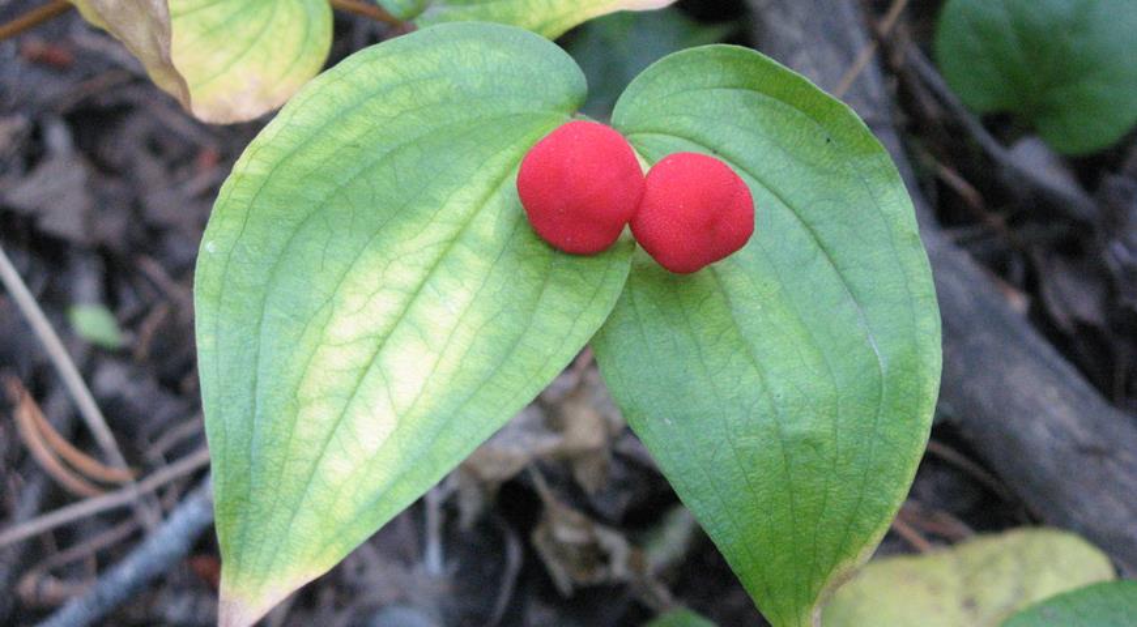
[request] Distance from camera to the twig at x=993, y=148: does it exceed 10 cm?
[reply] Yes.
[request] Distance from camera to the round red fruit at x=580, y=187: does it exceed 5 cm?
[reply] Yes.
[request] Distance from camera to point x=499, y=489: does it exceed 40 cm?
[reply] No.
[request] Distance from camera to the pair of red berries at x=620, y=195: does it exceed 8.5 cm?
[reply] Yes.
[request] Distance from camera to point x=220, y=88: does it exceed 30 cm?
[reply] No.
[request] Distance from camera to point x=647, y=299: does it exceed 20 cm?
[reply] No.
